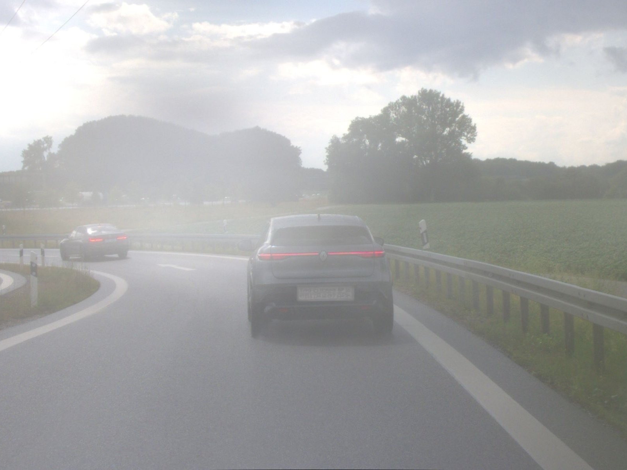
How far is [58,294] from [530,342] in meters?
12.4

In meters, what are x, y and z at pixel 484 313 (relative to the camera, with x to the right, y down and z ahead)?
(2.49, 1.14, 19.46)

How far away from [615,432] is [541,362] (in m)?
3.79

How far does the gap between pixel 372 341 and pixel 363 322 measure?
0.25 metres

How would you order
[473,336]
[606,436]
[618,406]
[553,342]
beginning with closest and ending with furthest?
[606,436], [618,406], [553,342], [473,336]

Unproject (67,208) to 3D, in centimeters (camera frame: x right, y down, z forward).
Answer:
(-462, -48, 2519)

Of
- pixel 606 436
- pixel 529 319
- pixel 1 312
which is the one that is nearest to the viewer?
pixel 606 436

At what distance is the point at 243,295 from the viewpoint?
1534cm

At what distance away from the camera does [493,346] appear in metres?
15.2

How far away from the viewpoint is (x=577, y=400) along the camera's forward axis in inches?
429

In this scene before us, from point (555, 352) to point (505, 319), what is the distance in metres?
4.13

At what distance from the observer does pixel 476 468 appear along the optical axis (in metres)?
8.17

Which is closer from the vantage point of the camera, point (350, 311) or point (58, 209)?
point (350, 311)

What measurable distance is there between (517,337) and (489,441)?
23.7 ft

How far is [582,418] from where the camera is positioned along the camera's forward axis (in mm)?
9681

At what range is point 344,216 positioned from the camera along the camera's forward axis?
15413mm

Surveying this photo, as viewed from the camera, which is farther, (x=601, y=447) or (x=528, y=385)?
(x=528, y=385)

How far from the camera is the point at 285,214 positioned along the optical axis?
609 inches

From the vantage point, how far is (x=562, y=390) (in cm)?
1163

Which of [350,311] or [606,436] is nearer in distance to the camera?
[606,436]

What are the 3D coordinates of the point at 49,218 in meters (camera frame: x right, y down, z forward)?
(-4.96, -0.31, 25.21)

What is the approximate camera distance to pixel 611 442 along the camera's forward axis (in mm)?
8840

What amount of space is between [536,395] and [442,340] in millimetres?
4688
